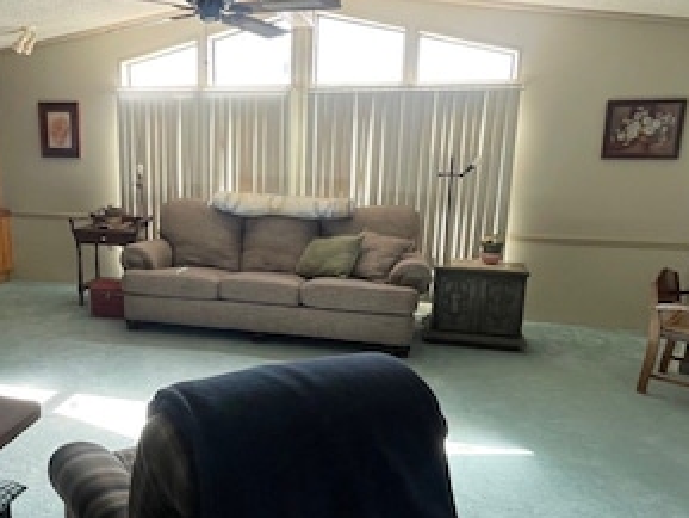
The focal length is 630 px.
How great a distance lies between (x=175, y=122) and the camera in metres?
5.47

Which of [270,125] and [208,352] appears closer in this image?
[208,352]

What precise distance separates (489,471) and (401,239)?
2.21m

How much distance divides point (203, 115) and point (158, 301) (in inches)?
72.2

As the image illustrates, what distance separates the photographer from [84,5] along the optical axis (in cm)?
453

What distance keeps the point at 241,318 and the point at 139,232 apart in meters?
1.49

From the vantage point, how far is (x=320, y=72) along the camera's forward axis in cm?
538

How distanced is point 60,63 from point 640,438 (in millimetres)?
5262

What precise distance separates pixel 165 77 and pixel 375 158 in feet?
6.64

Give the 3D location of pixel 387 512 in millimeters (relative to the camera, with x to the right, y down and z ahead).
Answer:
(78, 553, 1427)

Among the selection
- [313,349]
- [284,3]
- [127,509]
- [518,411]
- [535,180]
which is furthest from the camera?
[535,180]

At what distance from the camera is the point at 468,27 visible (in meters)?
5.21

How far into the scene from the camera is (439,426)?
1505mm

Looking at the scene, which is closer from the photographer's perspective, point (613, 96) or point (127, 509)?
point (127, 509)

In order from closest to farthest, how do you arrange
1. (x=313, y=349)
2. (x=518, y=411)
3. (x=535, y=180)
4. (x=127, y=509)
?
(x=127, y=509) < (x=518, y=411) < (x=313, y=349) < (x=535, y=180)

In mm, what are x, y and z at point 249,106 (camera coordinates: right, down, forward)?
(-862, -1317, 5418)

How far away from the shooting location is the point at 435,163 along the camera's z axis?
17.6ft

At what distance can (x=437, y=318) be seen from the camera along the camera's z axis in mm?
4719

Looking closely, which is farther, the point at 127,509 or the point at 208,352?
the point at 208,352

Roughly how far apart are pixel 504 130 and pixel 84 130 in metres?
3.63

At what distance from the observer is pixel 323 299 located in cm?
440

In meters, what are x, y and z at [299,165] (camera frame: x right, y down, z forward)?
(-0.44, -0.80, 5.48)

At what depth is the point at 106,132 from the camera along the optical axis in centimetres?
559
